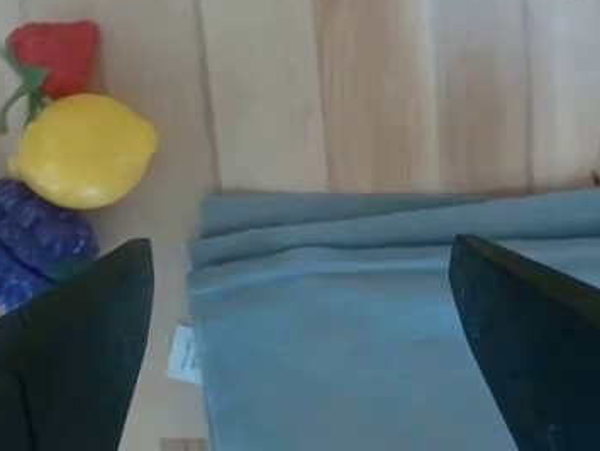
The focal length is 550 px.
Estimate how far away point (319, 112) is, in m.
0.22
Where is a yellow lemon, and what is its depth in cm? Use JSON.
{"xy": [88, 143], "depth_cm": 19.6}
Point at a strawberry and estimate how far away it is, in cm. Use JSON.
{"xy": [51, 50], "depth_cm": 20.2}
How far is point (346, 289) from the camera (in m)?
0.22
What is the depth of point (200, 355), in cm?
22.4
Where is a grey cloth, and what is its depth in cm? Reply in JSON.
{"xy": [344, 382], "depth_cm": 22.3}
